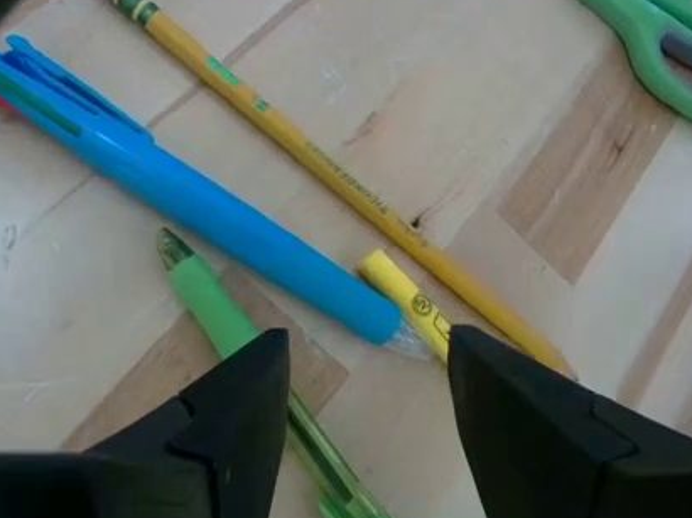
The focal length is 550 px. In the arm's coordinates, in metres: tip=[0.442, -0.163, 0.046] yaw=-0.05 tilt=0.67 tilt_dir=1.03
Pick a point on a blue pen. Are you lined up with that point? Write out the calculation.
Blue pen: pixel (176, 194)
Where the gripper would land if lowered straight down: (299, 364)
Offset right in the picture: about -0.036 m
Offset up in the picture: about 0.043 m
Picture right, in the arm's axes = (cos(yaw), sin(yaw)) = (cos(-0.05), sin(-0.05)) = (0.999, -0.050)
Picture up, in the arm's axes = (-sin(yaw), cos(yaw)) = (0.050, 0.999)
Move = offset right * picture right + offset up * picture up = -0.036 * (0.999, -0.050) + 0.043 * (0.050, 0.999) = (-0.034, 0.045) m
Goal = tip + move = (0.442, -0.163) + (-0.034, 0.045) = (0.408, -0.118) m
Length of the move = sqrt((-0.034)^2 + 0.045^2) = 0.056 m
Lined up (within 0.02 m)? 0.056 >= 0.02, so no
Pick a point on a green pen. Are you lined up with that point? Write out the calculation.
Green pen: pixel (221, 314)
Where the gripper would land if lowered straight down: (299, 364)
Offset right in the picture: about -0.024 m
Offset up in the picture: about 0.013 m
Picture right, in the arm's axes = (cos(yaw), sin(yaw)) = (cos(-0.05), sin(-0.05)) = (0.999, -0.050)
Picture up, in the arm's axes = (-sin(yaw), cos(yaw)) = (0.050, 0.999)
Move = offset right * picture right + offset up * picture up = -0.024 * (0.999, -0.050) + 0.013 * (0.050, 0.999) = (-0.023, 0.014) m
Goal = tip + move = (0.442, -0.163) + (-0.023, 0.014) = (0.419, -0.149) m
Length of the move = sqrt((-0.023)^2 + 0.014^2) = 0.027 m
Lined up (within 0.02 m)? 0.027 >= 0.02, so no
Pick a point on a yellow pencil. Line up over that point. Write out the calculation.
Yellow pencil: pixel (299, 140)
Where the gripper would land if lowered straight down: (299, 364)
Offset right in the picture: about -0.002 m
Offset up in the picture: about 0.066 m
Picture right, in the arm's axes = (cos(yaw), sin(yaw)) = (cos(-0.05), sin(-0.05)) = (0.999, -0.050)
Picture up, in the arm's axes = (-sin(yaw), cos(yaw)) = (0.050, 0.999)
Move = offset right * picture right + offset up * picture up = -0.002 * (0.999, -0.050) + 0.066 * (0.050, 0.999) = (0.001, 0.066) m
Goal = tip + move = (0.442, -0.163) + (0.001, 0.066) = (0.443, -0.097) m
Length of the move = sqrt(0.001^2 + 0.066^2) = 0.066 m
Lined up to begin with (within 0.02 m)? 0.066 >= 0.02, so no
